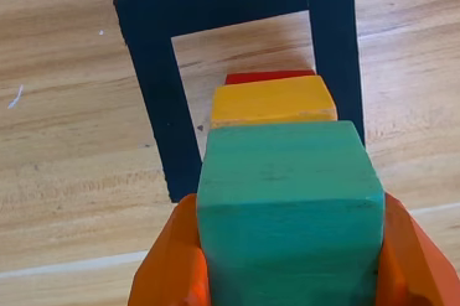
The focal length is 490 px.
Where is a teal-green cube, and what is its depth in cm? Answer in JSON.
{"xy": [290, 193], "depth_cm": 11.8}
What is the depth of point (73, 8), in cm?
21.1
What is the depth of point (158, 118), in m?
0.234
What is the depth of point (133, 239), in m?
0.266
